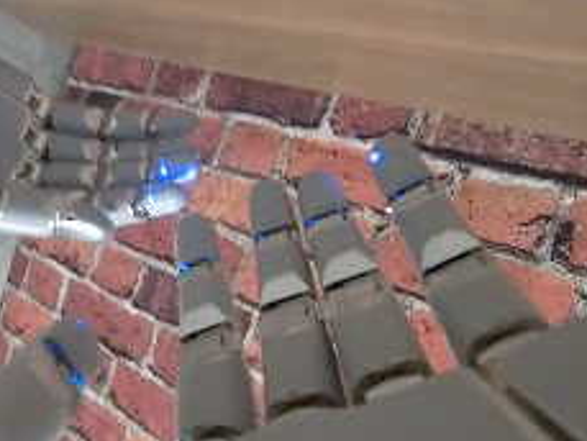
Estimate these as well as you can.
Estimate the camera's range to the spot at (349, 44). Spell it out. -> twenty-one inches
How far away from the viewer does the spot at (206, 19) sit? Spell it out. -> twenty-three inches
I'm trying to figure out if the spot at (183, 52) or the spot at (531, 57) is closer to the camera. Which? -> the spot at (531, 57)
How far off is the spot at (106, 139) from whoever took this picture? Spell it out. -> twelve inches
